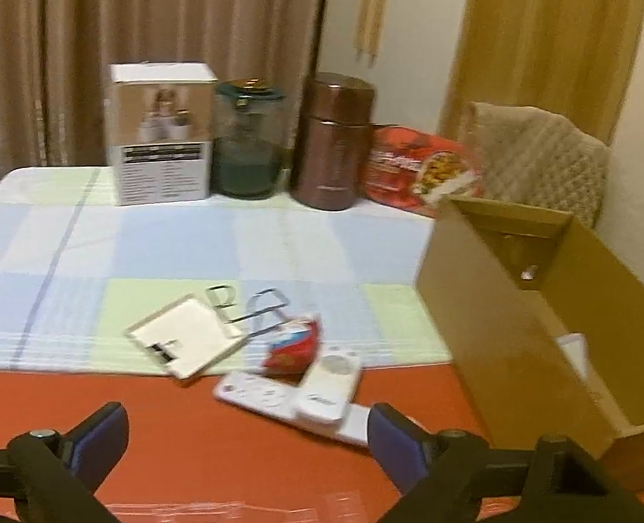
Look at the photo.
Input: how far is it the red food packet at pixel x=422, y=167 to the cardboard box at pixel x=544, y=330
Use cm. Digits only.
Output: 44.7
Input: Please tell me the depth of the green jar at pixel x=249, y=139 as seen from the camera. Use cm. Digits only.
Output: 64.6
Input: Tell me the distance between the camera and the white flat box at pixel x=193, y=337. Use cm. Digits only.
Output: 43.4
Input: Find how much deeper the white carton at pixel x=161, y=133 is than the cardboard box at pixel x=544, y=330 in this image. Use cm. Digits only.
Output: 24.5
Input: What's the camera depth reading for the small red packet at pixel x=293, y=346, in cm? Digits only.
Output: 40.2
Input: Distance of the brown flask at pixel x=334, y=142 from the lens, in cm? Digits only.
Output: 66.2
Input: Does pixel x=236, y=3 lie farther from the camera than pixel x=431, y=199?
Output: yes
